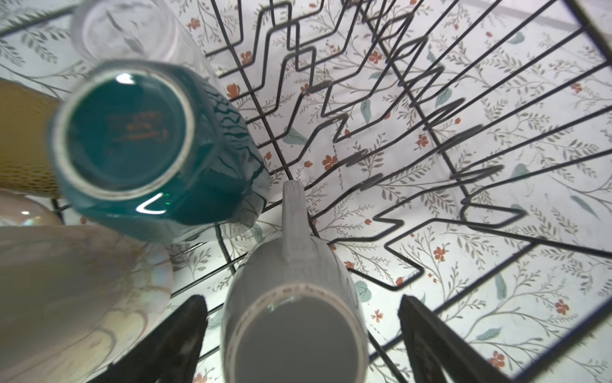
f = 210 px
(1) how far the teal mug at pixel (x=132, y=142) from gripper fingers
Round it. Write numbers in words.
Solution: Nine centimetres.
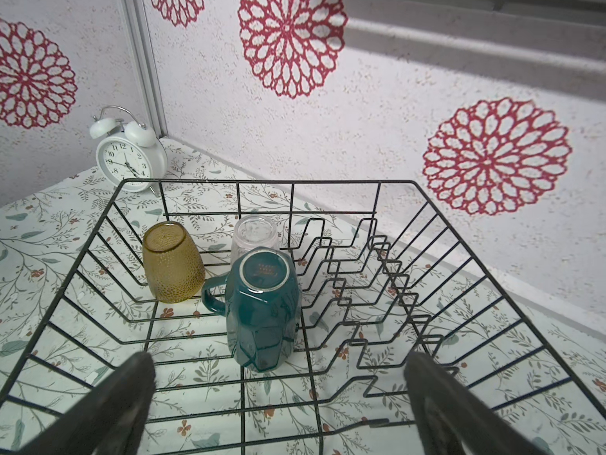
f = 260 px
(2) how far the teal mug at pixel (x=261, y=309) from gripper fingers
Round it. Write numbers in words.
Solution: Fifteen centimetres.
